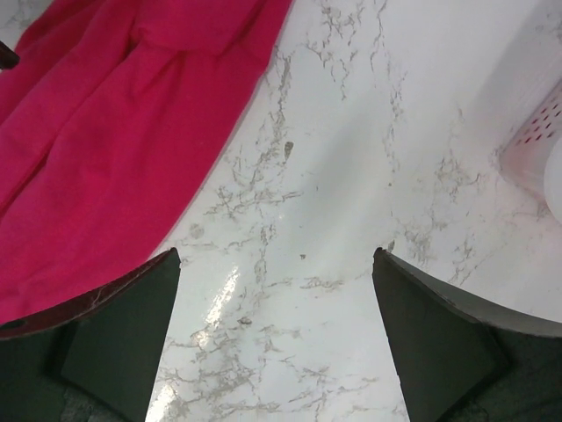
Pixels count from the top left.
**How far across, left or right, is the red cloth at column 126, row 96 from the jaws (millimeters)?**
left 114

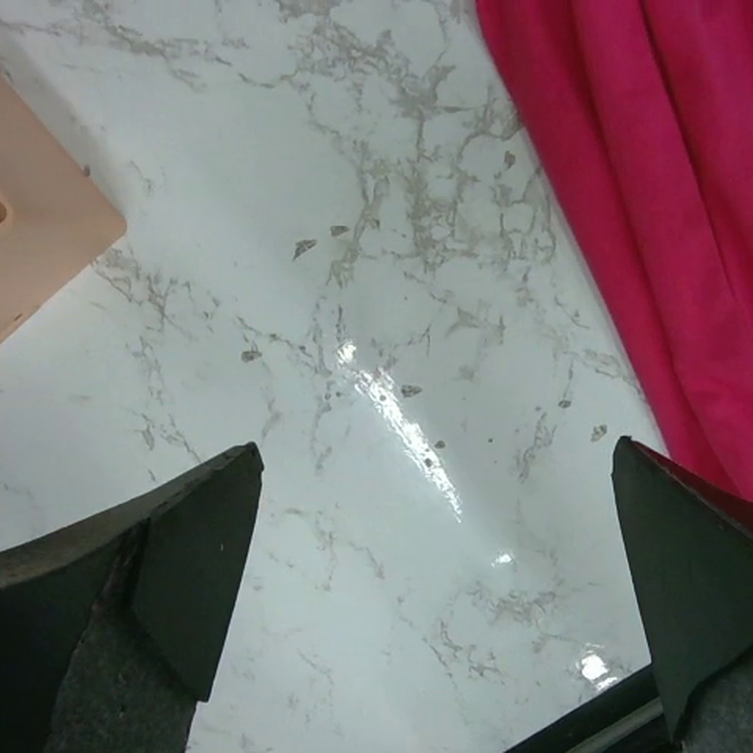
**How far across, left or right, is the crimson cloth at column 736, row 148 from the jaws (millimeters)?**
right 143

